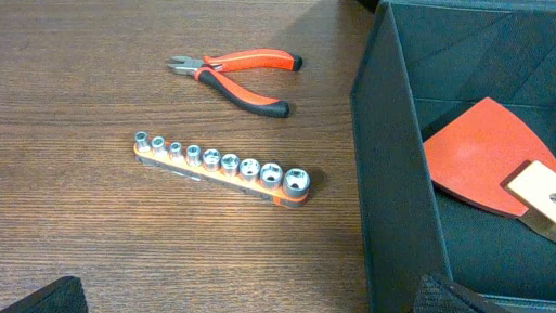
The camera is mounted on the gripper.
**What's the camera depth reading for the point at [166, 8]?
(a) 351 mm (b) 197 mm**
a

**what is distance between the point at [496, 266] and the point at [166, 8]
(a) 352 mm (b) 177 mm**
a

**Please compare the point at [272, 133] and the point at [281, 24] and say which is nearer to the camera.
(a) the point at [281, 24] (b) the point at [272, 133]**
b

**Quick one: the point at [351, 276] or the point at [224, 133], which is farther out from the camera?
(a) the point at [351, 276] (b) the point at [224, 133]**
b

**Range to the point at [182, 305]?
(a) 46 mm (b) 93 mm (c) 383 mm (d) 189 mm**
d

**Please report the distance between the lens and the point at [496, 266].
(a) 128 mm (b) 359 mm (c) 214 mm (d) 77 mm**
c

